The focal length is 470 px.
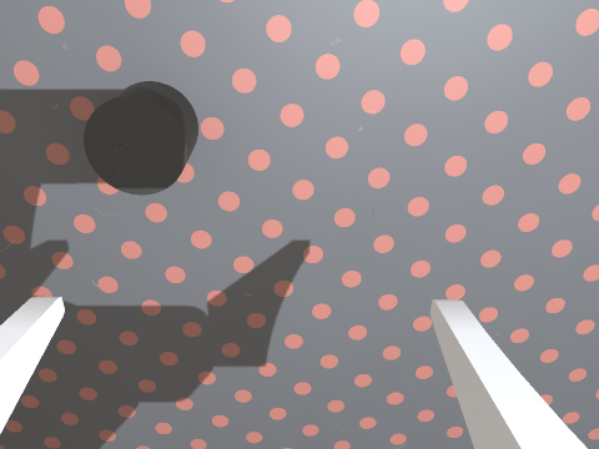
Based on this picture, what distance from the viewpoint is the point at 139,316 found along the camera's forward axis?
233 mm

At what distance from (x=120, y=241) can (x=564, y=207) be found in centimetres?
20.1

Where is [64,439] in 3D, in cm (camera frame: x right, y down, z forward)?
(-13.6, 12.4, 26.9)

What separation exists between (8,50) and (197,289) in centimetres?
12.6

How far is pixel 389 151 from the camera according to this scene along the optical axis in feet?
0.662

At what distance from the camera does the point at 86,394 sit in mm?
254

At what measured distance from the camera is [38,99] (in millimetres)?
184

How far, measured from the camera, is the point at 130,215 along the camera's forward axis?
0.209 m

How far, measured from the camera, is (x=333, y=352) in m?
0.249

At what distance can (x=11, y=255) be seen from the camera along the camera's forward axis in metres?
0.214

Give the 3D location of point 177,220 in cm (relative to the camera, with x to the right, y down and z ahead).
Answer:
(-5.5, -0.2, 21.1)

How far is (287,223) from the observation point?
0.704 ft

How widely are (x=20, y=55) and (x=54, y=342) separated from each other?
14.0cm

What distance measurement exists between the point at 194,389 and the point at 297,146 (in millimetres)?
147

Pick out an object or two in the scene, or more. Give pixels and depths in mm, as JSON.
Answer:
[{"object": "cap", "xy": [141, 137], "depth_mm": 163}]
